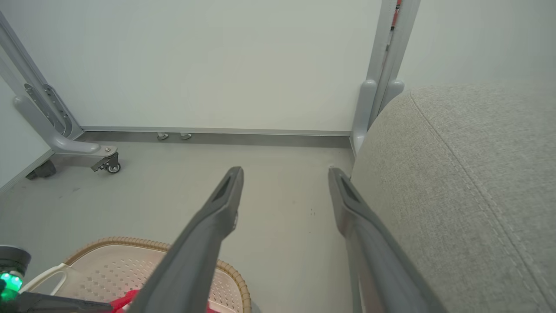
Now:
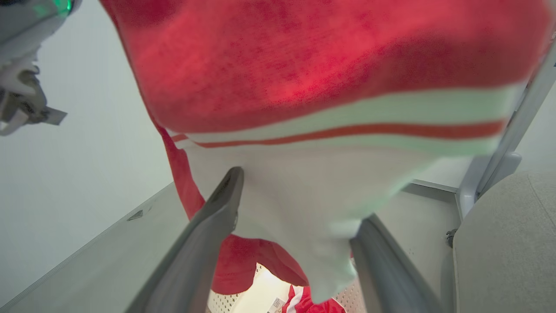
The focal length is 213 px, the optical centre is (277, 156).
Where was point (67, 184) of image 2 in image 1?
out of view
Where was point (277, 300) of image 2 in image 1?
out of view
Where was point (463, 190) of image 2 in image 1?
[356, 131]
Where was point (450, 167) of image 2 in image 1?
[340, 109]
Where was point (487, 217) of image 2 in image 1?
[373, 156]
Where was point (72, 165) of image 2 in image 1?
out of view
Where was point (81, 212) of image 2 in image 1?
out of view
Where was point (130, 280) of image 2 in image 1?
out of view
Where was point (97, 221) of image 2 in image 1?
out of view
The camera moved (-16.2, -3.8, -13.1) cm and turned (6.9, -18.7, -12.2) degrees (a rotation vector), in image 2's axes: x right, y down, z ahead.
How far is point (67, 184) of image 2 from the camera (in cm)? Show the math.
Same point in image 1: out of view, so can't triangulate
Depth: about 53.5 cm
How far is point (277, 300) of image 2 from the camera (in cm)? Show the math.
Same point in image 1: out of view, so can't triangulate
Depth: about 49.8 cm
